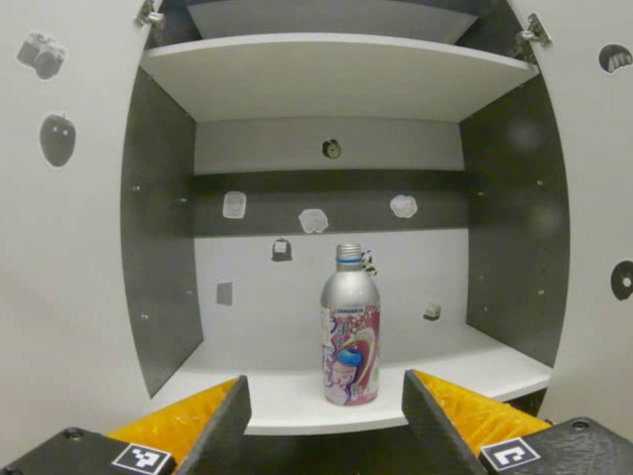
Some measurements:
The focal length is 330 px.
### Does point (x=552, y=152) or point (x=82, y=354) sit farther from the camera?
point (x=552, y=152)

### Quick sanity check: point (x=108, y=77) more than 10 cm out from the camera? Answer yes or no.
yes

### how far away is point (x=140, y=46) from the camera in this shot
approx. 23.9 cm

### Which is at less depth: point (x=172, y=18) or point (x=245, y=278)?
point (x=172, y=18)

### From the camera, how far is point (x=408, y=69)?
approx. 34.3 cm

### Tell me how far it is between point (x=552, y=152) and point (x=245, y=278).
approx. 50.3 cm

